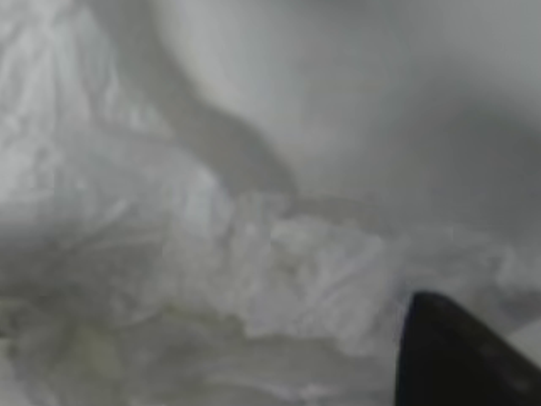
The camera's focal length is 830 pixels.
Prompt: What's the depth to the surface at (217, 161)? Reply in plain English.
Response: The camera's distance to the surface at (217, 161) comes out to 5.7 inches.

Prompt: I'm checking: the surface at (252, 26) further than 3 inches from the camera? (yes/no)
Response: yes

Prompt: Of the two, the surface at (472, 90) and the surface at (425, 334), which one is farther back? Reply in plain English.
Response: Of the surface at (472, 90) and the surface at (425, 334), the more distant from the viewpoint is the surface at (472, 90).

